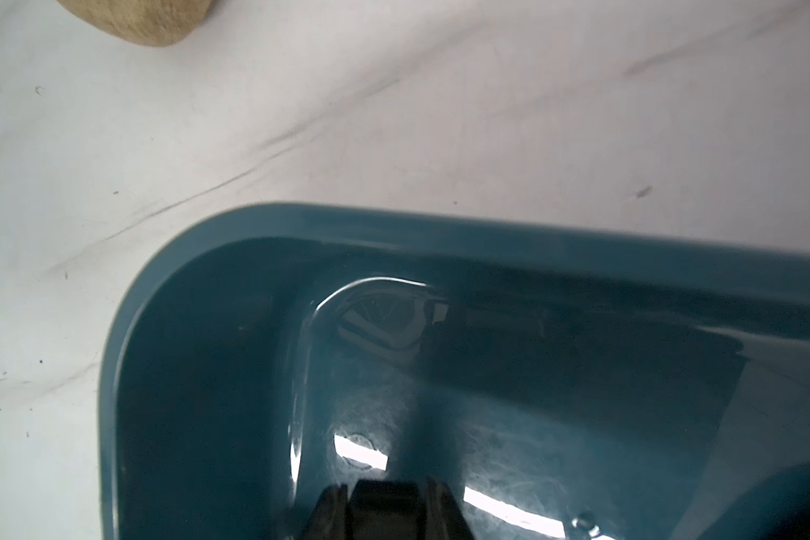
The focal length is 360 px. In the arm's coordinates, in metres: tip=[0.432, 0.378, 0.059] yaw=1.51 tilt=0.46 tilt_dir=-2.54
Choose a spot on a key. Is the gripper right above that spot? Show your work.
Key: at (381, 539)
Going straight down, the gripper lands at: (391, 504)
Gap right in the picture ≈ 0.000 m
Gap up in the picture ≈ -0.005 m
Picture right, in the arm's axes = (cos(yaw), sin(yaw)) = (cos(1.51), sin(1.51)) = (0.061, 0.998)
Picture up, in the arm's axes = (-sin(yaw), cos(yaw)) = (-0.998, 0.061)
Move = gap right × picture right + gap up × picture up = 0.000 × (0.061, 0.998) + (-0.005) × (-0.998, 0.061) = (0.005, 0.000) m
New position = tip + move = (0.432, 0.378) + (0.005, 0.000) = (0.437, 0.378) m
Distance to move = √(0.005² + 0.000²) = 0.005 m
Lined up (within 0.02 m)? 0.005 < 0.02, so yes
